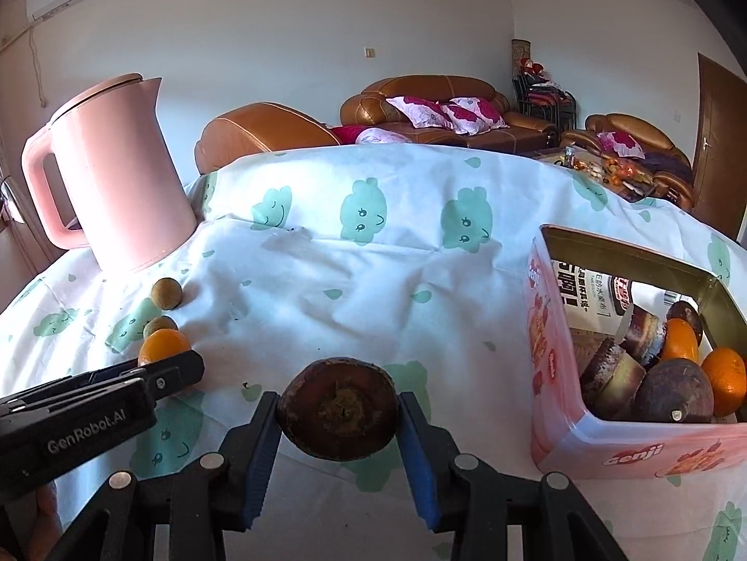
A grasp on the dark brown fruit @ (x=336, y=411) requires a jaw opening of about 4.1 cm.
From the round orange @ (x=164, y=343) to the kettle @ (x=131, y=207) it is 20.3 cm.
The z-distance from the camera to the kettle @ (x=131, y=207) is 27.0 cm.
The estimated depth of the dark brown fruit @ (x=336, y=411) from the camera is 10.2 cm.
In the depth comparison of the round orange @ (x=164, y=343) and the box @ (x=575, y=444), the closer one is the box.
